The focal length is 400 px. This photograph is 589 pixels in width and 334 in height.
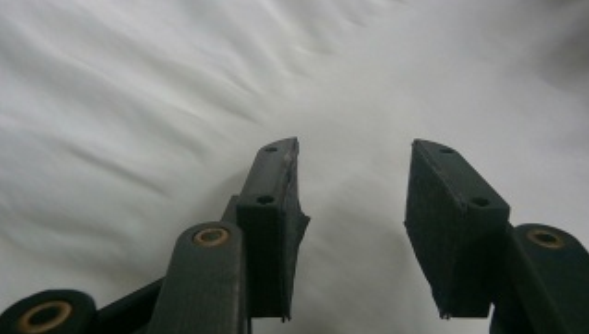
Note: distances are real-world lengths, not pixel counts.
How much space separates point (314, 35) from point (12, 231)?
0.160m

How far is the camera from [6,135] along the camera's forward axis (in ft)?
0.560

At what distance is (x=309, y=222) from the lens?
6.11 inches

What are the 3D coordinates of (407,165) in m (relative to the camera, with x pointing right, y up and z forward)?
(0.049, 0.001, 0.172)

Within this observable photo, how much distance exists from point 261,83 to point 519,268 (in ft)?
0.496

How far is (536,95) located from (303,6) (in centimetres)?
13.4

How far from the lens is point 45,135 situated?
0.172 metres

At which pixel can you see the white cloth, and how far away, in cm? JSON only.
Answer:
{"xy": [109, 78], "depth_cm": 19.0}

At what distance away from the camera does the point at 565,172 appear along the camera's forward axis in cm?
17.4

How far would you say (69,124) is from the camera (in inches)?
6.90

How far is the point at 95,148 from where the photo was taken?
17.0 centimetres

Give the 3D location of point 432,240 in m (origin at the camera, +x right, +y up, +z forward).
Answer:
(0.031, -0.017, 0.088)

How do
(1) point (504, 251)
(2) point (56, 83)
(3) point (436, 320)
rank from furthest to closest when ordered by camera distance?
(2) point (56, 83)
(3) point (436, 320)
(1) point (504, 251)

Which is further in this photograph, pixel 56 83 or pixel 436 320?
pixel 56 83

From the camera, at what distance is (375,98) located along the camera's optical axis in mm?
192

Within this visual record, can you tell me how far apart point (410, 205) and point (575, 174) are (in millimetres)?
114

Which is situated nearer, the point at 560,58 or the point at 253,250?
the point at 253,250

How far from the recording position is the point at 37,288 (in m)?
0.140
